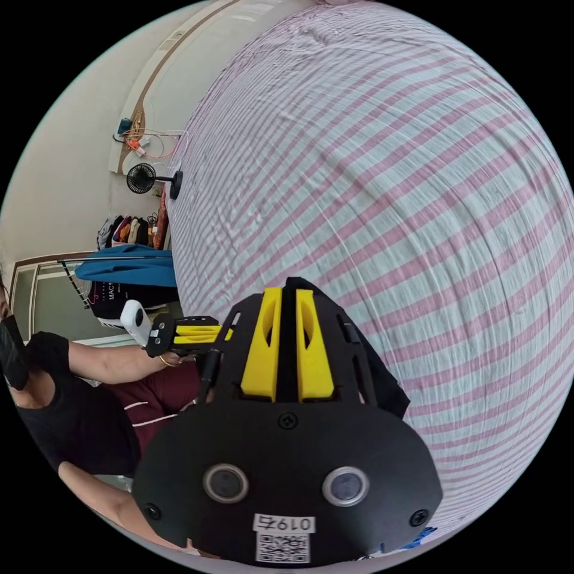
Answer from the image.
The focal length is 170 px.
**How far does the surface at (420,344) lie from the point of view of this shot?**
147 mm.

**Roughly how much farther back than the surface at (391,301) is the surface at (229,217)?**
243 mm.

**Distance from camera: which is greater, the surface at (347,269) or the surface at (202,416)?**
The surface at (347,269).

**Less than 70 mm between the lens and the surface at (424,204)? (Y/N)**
N.

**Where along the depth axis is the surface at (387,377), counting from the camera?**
158 mm.

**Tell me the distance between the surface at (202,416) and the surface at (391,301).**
198 mm.

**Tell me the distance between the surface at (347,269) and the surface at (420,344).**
130 mm.

